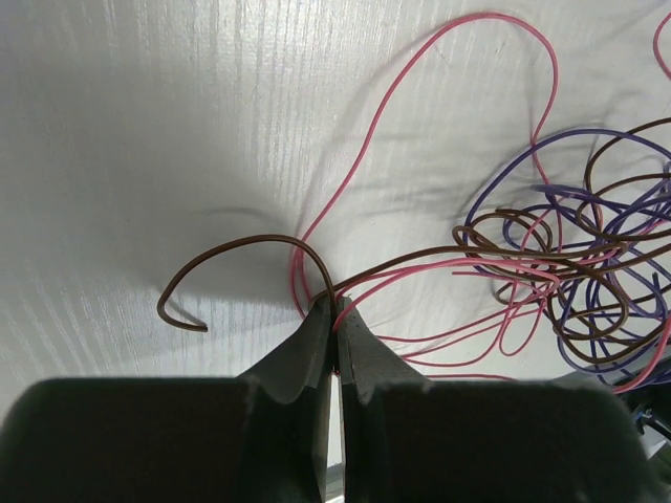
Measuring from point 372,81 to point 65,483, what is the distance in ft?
0.347

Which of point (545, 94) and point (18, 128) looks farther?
point (545, 94)

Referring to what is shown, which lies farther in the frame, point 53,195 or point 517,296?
point 517,296

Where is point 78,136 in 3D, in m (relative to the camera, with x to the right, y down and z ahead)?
(-0.053, -0.028, 0.088)

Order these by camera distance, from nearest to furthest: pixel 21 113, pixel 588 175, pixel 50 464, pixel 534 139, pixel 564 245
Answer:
1. pixel 50 464
2. pixel 21 113
3. pixel 534 139
4. pixel 588 175
5. pixel 564 245

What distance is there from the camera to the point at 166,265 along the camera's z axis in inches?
4.53

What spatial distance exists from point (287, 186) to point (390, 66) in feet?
0.139

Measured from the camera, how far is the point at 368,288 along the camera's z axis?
0.509 feet

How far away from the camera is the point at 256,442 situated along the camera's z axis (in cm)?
3.5

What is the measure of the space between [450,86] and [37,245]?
4.64 inches

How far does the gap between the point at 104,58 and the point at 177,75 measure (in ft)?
0.046

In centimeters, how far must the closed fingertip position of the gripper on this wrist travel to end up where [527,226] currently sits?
9.2

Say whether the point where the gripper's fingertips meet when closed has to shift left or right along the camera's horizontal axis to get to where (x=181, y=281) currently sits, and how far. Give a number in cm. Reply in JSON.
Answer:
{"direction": "left", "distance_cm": 4.0}

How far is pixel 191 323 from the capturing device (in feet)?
0.429

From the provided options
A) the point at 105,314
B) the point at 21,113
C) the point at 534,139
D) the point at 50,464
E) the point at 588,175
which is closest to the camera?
the point at 50,464

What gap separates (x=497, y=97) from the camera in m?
0.125

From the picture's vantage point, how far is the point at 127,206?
0.332 feet

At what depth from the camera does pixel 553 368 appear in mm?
274

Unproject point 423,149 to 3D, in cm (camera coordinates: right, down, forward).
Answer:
(3.2, -3.6, 12.6)

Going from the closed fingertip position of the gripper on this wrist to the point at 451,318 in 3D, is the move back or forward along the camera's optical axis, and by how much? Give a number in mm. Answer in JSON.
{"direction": "forward", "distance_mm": 40}

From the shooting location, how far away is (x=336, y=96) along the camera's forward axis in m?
0.105

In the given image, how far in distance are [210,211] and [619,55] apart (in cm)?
14.7

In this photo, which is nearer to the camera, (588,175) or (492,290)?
(588,175)

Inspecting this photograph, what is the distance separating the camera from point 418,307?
0.572 feet

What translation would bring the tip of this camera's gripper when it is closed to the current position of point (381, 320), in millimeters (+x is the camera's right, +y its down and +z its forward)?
(26, 7, 20)

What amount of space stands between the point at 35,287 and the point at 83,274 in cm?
1.1

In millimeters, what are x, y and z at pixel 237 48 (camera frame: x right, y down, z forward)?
(-19, -48, 90)
